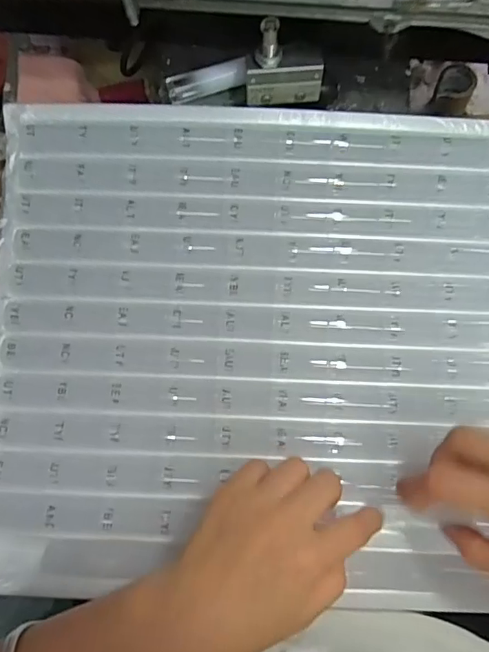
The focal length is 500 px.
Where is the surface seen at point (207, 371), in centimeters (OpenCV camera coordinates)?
(-2.5, 3.2, 34.3)

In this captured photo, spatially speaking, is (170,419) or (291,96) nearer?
(170,419)

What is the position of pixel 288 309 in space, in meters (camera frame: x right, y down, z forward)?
(0.031, -0.011, 0.347)

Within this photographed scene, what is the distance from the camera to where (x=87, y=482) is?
0.330 m

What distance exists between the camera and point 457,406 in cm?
33.8

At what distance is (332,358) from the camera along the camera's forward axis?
0.343 metres

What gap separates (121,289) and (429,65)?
15.56 inches

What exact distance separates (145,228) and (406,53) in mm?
250

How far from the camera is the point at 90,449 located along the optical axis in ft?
1.093

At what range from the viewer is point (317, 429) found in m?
0.339

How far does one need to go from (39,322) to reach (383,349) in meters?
0.240

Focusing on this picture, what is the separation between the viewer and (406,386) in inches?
13.44

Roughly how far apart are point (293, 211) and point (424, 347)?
0.134 metres

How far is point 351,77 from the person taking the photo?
1.298 ft

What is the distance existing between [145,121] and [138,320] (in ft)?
0.483

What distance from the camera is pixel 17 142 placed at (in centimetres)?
36.2

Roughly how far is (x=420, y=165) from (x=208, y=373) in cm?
21.5

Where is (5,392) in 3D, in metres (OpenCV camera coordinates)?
(-0.163, 0.045, 0.339)

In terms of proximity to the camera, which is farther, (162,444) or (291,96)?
(291,96)

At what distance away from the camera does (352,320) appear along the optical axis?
347mm
